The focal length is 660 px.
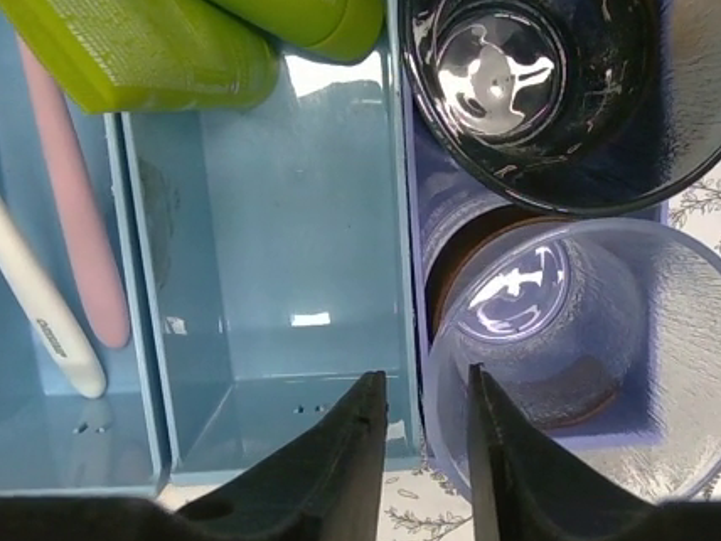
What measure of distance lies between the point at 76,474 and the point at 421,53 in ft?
0.523

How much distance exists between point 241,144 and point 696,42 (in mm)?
156

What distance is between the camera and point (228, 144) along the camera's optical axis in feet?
0.815

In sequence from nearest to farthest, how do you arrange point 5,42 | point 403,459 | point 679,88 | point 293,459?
point 293,459 < point 679,88 < point 403,459 < point 5,42

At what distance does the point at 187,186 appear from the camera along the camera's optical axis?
227 millimetres

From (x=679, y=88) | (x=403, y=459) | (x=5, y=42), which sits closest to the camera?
(x=679, y=88)

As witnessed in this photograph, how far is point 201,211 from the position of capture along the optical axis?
0.240 metres

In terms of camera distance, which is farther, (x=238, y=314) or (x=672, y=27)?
(x=238, y=314)

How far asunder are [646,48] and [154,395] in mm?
170

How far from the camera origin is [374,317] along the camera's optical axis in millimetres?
261

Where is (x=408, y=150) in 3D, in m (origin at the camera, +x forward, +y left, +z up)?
(0.183, -0.013, 0.033)

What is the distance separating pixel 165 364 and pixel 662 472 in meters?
0.146

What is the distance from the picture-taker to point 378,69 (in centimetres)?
24.3

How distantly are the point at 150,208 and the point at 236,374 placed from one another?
3.69 inches

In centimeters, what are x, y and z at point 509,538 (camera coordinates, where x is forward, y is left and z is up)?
(7.1, -1.7, -3.0)

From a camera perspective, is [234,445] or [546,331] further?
[546,331]

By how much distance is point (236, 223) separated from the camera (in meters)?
0.254

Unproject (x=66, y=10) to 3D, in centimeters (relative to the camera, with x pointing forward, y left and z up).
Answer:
(11.1, 4.6, 4.1)

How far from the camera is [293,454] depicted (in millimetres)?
96

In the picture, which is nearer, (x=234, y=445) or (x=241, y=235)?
(x=234, y=445)

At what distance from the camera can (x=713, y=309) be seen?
15.9cm

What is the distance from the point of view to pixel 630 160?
0.527 ft

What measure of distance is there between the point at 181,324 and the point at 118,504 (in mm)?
180
